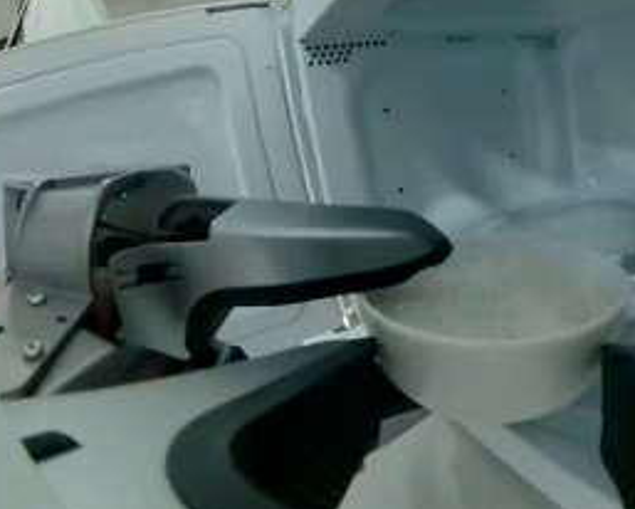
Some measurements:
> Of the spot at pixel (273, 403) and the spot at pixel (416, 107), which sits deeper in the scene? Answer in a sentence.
Looking at the spot at pixel (273, 403) and the spot at pixel (416, 107), the one further back is the spot at pixel (416, 107).
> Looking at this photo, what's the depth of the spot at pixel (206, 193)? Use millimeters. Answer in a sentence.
The spot at pixel (206, 193) has a depth from the camera of 262 mm.
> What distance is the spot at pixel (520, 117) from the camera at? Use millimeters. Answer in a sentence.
In this image, the depth of the spot at pixel (520, 117) is roughly 293 mm.
